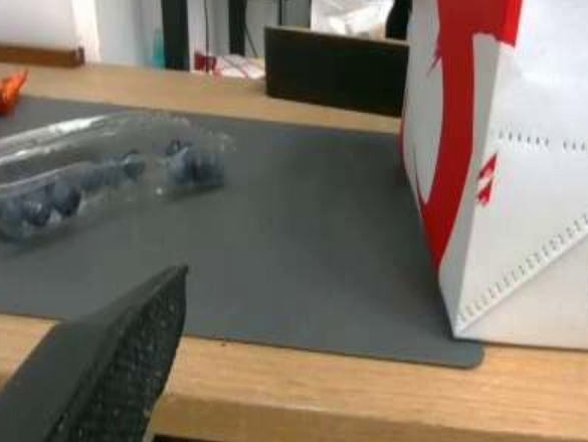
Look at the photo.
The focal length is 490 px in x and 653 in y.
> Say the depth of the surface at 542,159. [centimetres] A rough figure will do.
Roughly 24 cm from the viewpoint.
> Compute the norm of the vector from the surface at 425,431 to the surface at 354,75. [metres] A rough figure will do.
The distance is about 0.54 m.
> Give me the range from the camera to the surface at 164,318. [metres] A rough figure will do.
Around 0.11 m.
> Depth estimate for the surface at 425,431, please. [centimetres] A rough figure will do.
23 cm from the camera.
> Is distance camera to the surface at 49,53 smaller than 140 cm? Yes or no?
yes
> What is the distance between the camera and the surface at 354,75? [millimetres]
720 mm from the camera.
